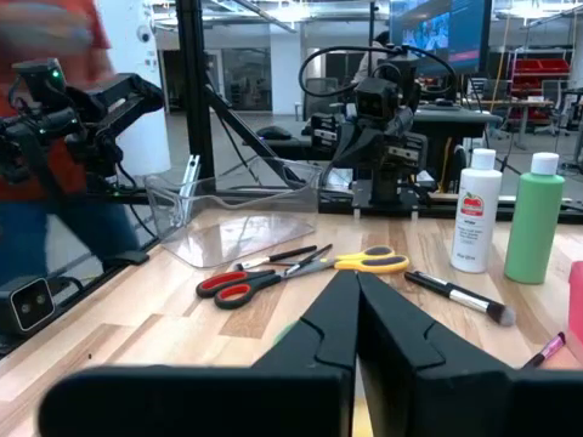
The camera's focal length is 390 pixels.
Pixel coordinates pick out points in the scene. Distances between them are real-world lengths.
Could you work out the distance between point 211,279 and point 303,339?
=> 45.5 cm.
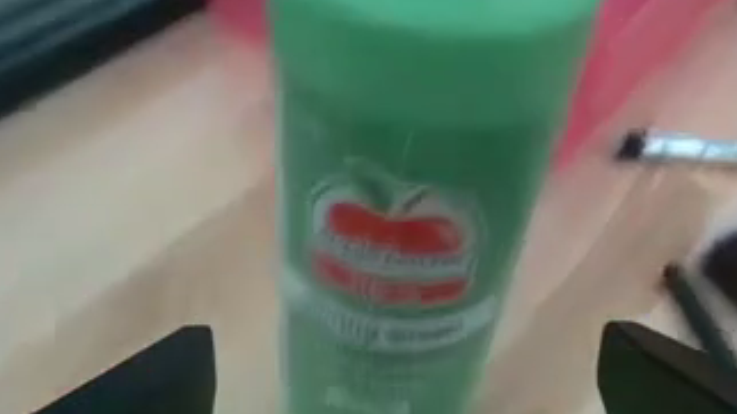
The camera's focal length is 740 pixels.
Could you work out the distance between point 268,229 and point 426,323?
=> 12.4 cm.
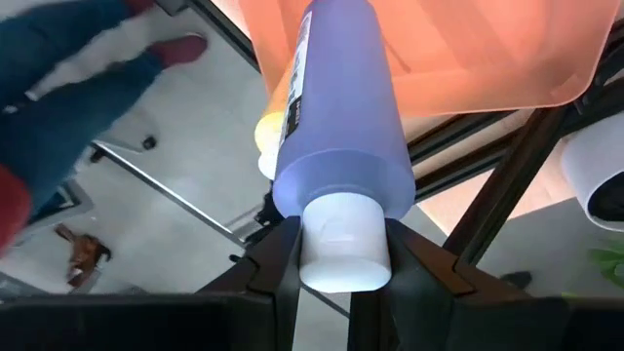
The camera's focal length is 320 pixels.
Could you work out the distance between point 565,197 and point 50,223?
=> 143.1 cm.
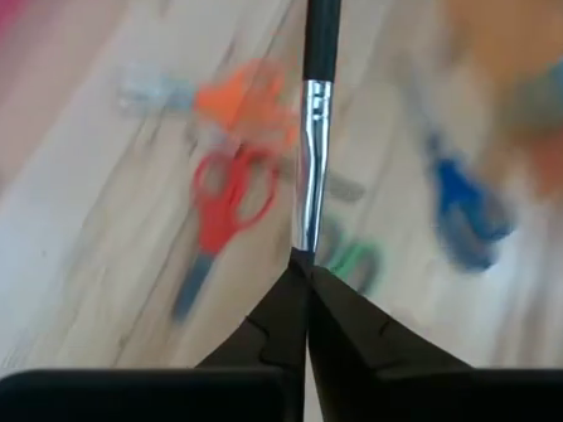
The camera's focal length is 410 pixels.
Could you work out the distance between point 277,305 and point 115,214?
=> 19.4 cm.
